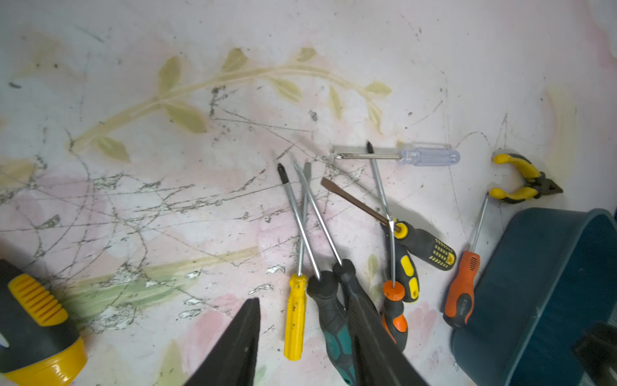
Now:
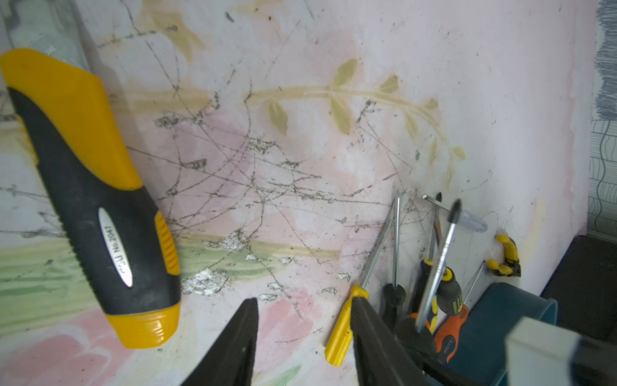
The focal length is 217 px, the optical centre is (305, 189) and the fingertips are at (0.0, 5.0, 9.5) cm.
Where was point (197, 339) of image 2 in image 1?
[131, 368]
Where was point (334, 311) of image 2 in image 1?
[280, 306]
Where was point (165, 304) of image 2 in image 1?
[52, 351]
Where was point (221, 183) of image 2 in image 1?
[84, 230]
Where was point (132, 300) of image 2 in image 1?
[17, 357]
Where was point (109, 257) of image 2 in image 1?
out of view
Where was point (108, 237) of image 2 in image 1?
out of view
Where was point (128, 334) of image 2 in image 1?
[34, 382]
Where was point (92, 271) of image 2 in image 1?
out of view
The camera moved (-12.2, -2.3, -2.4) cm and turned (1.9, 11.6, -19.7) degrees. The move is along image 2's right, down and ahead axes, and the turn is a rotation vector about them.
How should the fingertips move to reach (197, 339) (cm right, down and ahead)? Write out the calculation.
Same point in image 1: (131, 368)
Lens distortion: small
With the camera's turn undone = (131, 368) rotated by (-1.9, -11.6, 19.7) degrees = (-37, 331)
Shift in x = -37 - 197 = -234 px
Pixels from centre = -37 - 305 = -342 px
Depth = (focal length · move right - pixels from centre · move ahead) / shift = (217 · (-12.2) - (-342) · (-2.4)) / (-234) = (-2647.4 - 820.8) / (-234) = -3468.2 / (-234) = 14.8 cm
Right of the camera ≈ -7.4 cm
Down from the camera ≈ 9.6 cm
From the fingertips = (right, down, depth) - fingertips = (-7.4, 9.6, 14.8) - (0.0, 5.0, 9.5) = (-7.4, 4.6, 5.3) cm
Between the fingers? no
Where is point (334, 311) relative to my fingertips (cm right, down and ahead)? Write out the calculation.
Same point in image 1: (280, 306)
Lens distortion: small
With the camera's turn undone = (280, 306) rotated by (-1.9, -11.6, 19.7) degrees = (190, 299)
Shift in x = 190 - 334 = -144 px
Pixels from centre = 190 - 305 = -115 px
Depth = (focal length · move right - pixels from centre · move ahead) / shift = (217 · (-12.2) - (-115) · (-2.4)) / (-144) = (-2647.4 - 276) / (-144) = -2923.4 / (-144) = 20.3 cm
Right of the camera ≈ 2.7 cm
Down from the camera ≈ 10.8 cm
From the fingertips = (right, down, depth) - fingertips = (2.7, 10.8, 20.3) - (0.0, 5.0, 9.5) = (2.7, 5.8, 10.8) cm
Between the fingers? no
